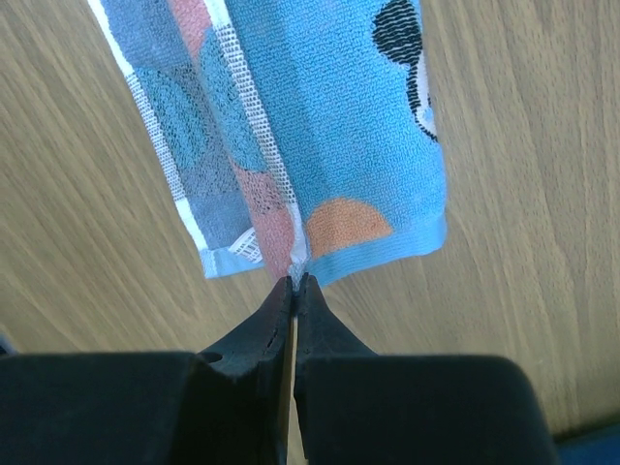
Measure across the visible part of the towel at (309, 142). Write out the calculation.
Actual span ≈ 12.6 cm
Endpoints: (152, 142), (437, 142)
Span in the image = 437 − 152 = 285 px
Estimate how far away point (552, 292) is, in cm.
21.6
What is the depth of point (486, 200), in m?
0.194
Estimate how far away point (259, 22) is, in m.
0.142
